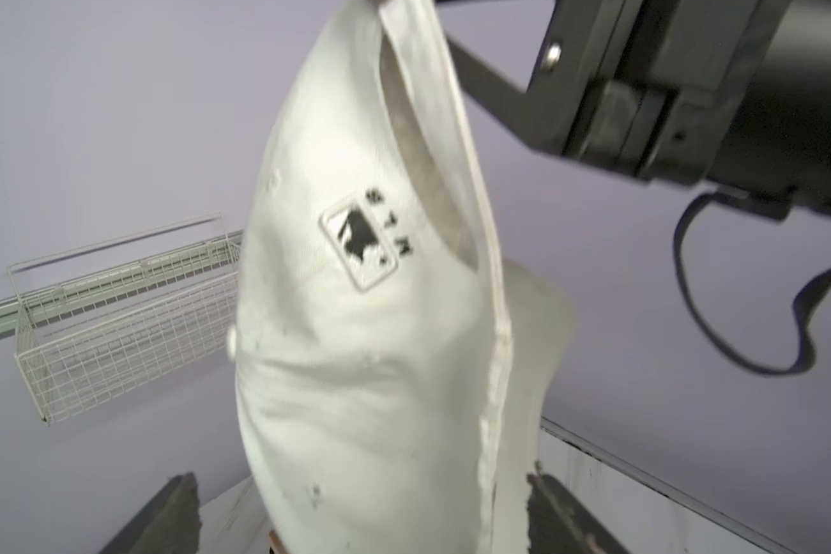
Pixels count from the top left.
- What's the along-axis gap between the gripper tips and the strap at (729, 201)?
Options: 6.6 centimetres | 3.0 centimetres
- 6.6 centimetres
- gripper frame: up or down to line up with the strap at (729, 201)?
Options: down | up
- up
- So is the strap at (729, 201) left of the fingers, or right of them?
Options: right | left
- right
